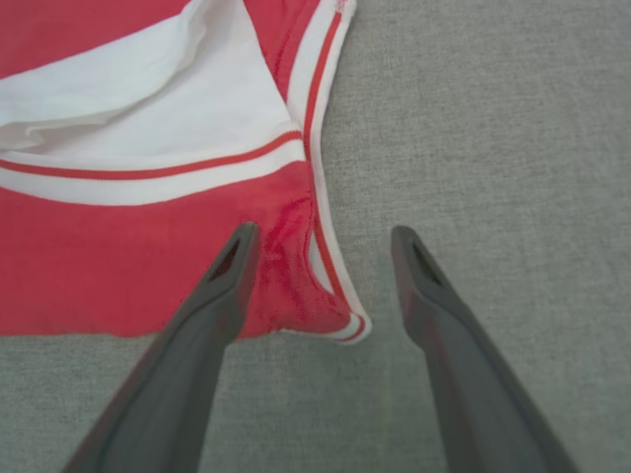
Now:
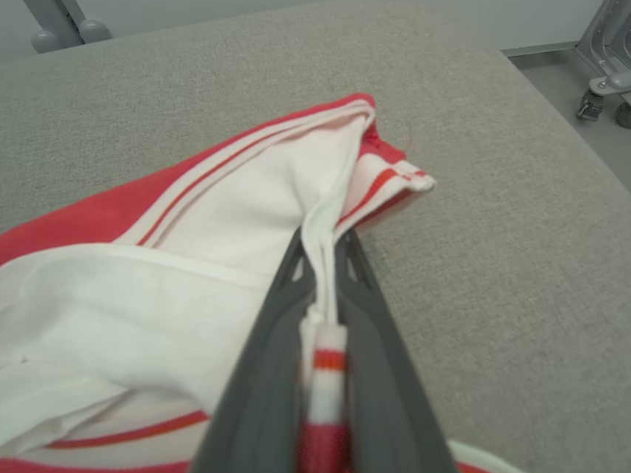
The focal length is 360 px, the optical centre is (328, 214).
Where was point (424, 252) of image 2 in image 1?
out of view
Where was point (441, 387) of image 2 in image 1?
out of view
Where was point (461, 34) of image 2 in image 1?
out of view
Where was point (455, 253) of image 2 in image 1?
out of view
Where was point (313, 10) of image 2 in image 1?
out of view
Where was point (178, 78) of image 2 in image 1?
out of view
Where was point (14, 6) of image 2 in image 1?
out of view
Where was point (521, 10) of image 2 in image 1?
out of view
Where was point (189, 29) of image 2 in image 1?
out of view
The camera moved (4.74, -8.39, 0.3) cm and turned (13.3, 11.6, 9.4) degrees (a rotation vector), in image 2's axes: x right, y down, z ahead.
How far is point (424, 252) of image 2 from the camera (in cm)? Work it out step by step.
Same point in image 1: out of view, so can't triangulate
Depth by eye ≈ 18.5 cm
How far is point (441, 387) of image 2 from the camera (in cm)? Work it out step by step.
Same point in image 1: out of view, so can't triangulate
Depth by eye ≈ 15.3 cm
